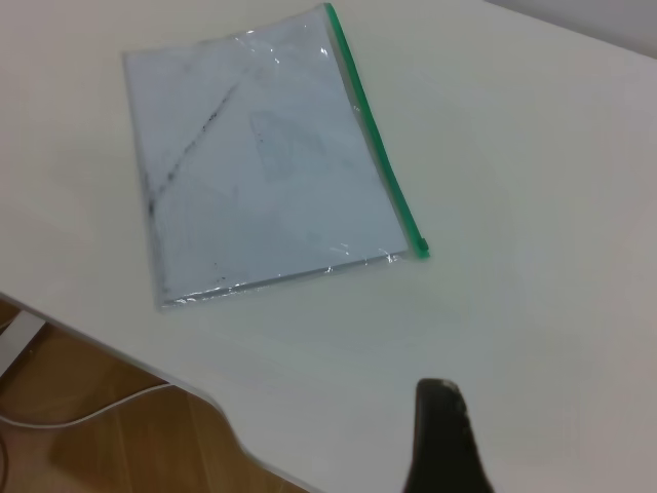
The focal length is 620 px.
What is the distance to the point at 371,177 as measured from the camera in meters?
0.601

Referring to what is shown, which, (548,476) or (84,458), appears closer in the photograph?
(548,476)

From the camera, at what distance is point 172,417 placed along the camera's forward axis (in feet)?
4.372

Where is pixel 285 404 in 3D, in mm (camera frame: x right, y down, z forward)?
(-28, 117, 480)

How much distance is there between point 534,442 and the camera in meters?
0.473

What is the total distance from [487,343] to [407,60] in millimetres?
340

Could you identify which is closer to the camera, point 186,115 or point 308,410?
point 308,410

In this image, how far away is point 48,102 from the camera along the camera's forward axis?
63.7 centimetres

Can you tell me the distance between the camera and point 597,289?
0.546 m

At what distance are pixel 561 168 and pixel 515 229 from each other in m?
0.093

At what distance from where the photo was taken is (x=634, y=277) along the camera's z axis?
554 mm

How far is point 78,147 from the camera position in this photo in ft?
1.991

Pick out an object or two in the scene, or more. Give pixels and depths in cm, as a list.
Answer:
- slider (420, 248): 56.0 cm
- bag (258, 165): 60.2 cm

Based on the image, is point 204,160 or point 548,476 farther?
point 204,160

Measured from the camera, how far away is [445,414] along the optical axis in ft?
0.354

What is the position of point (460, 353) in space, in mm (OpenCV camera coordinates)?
(112, 83, 508)

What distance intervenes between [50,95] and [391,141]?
0.350 metres

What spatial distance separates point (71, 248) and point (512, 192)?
1.336ft
